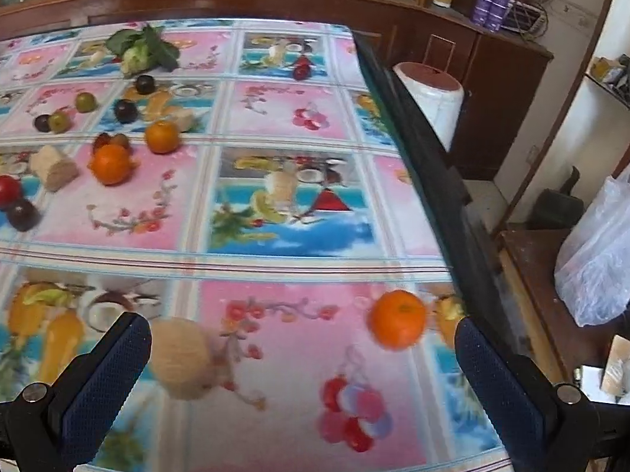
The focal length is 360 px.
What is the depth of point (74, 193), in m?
0.263
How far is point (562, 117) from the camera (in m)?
0.925
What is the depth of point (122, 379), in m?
0.083
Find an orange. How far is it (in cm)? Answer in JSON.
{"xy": [397, 317], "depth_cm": 19.2}
